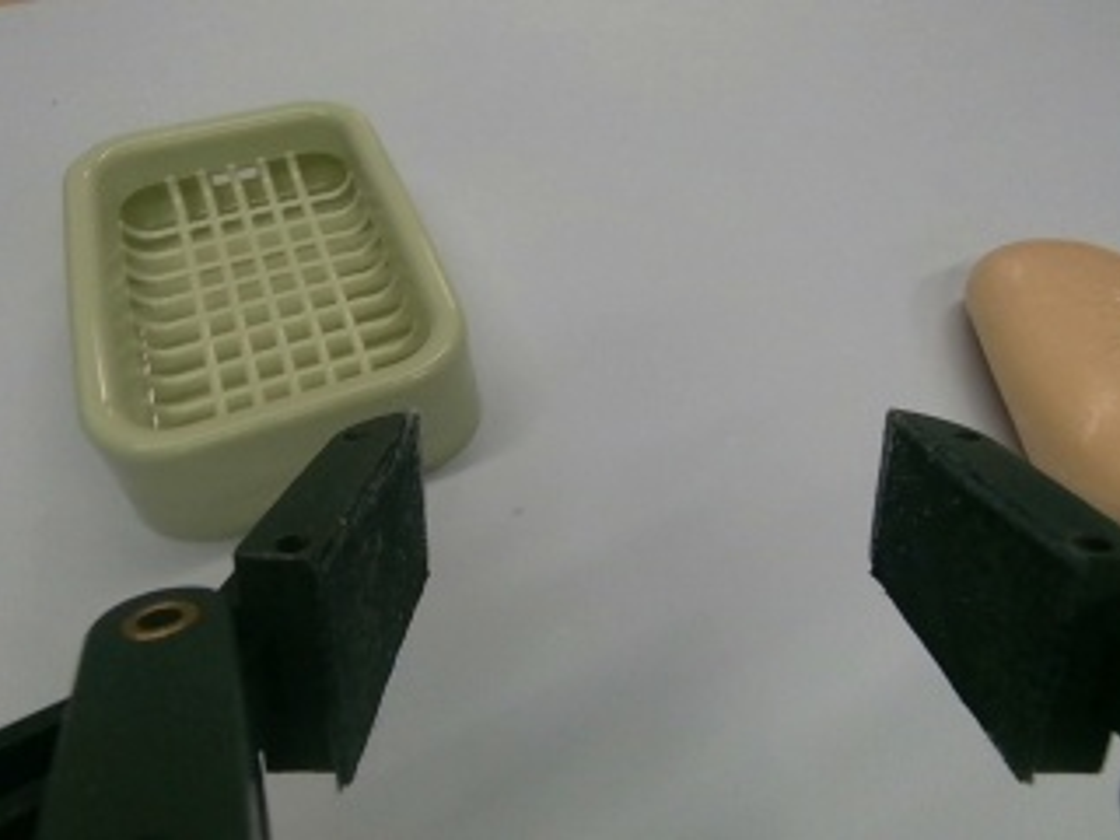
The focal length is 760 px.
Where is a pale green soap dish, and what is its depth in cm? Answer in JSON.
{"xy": [267, 327], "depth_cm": 19.1}
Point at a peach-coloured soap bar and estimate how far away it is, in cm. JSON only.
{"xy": [1118, 393], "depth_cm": 18.1}
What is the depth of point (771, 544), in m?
0.179
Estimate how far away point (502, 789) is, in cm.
14.6
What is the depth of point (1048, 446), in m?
0.183
